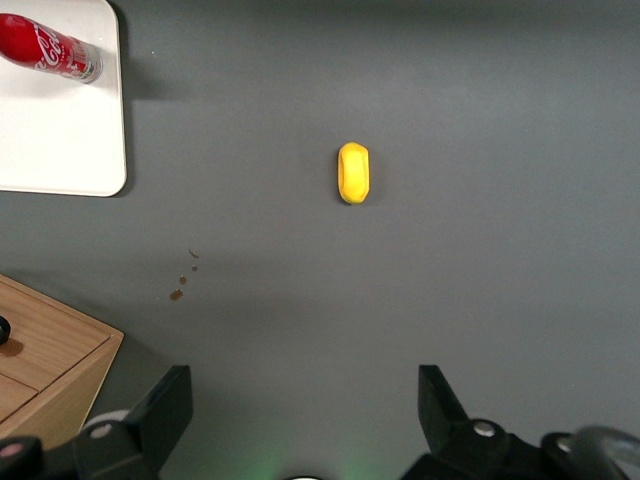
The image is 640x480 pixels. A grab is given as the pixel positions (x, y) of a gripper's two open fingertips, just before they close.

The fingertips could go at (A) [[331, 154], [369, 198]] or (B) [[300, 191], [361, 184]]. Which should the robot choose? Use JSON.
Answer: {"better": "A", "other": "finger_hits_object"}

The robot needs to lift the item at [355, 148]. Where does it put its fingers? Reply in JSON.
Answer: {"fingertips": [[331, 174], [373, 173]]}

